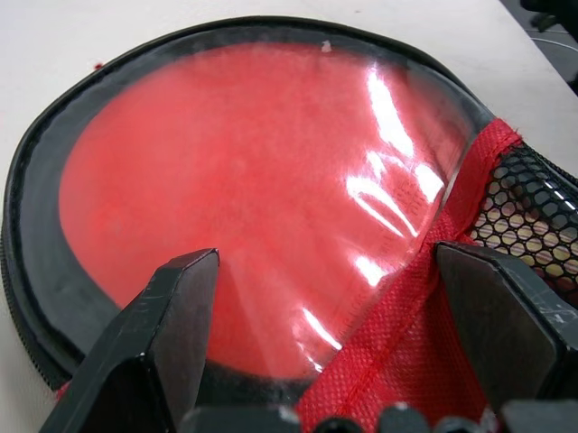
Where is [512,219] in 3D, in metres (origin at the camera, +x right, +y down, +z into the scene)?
(0.064, 0.000, 0.101)

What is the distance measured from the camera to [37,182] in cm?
13.1

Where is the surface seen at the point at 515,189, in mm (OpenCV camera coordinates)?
(65, -8, 101)

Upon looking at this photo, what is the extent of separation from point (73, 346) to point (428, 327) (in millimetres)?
96

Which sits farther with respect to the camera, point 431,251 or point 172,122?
point 172,122

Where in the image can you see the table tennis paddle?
(253,208)

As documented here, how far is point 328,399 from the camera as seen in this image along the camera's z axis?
0.086 meters

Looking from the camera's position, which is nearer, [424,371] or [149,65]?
[424,371]

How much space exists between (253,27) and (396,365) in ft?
0.531

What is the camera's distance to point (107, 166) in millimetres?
139

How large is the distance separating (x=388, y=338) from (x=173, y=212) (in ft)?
0.271

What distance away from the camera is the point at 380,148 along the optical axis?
13.7 cm

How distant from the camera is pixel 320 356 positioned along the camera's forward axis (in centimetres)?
9.7

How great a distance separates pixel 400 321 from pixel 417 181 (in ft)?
0.171

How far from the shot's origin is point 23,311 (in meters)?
0.101

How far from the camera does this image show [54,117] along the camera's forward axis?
5.98 inches

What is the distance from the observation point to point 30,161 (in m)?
0.136

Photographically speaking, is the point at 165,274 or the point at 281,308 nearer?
the point at 165,274
